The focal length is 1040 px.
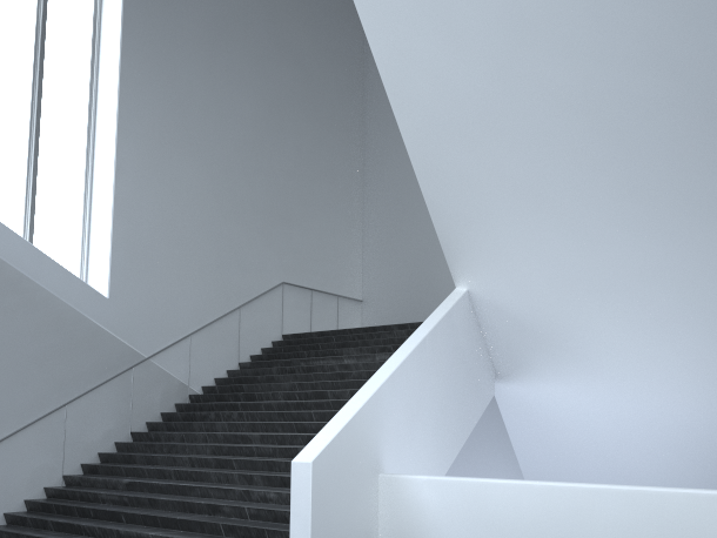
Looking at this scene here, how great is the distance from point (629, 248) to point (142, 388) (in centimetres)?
906

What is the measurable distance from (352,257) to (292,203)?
271 centimetres

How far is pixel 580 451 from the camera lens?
1727 centimetres

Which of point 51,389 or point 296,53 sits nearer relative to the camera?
point 51,389

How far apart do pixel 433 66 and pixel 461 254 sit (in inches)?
139

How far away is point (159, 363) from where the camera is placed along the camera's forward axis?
1827cm

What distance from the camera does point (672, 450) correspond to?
50.4 ft

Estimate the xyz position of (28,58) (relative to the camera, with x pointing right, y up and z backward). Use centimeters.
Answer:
(-537, 343, -1690)

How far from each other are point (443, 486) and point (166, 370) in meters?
8.55

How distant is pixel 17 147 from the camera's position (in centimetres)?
1655

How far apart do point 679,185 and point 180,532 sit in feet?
23.0

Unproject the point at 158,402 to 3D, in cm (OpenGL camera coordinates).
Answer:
(-350, -233, -1816)

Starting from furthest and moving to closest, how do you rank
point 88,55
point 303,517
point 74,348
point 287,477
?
point 88,55
point 74,348
point 287,477
point 303,517

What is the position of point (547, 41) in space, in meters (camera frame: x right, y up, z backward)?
(1.95, 2.36, -10.83)

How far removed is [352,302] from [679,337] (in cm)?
1191

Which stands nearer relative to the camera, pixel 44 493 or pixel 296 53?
pixel 44 493

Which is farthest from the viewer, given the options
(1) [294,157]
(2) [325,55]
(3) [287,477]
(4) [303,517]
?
(2) [325,55]

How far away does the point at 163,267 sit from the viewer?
60.9ft

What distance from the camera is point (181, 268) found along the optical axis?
19.0 m

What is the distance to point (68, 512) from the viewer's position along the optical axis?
14524mm

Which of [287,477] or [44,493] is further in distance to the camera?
[44,493]

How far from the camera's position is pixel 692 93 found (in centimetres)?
1013

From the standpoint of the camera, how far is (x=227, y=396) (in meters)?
18.1
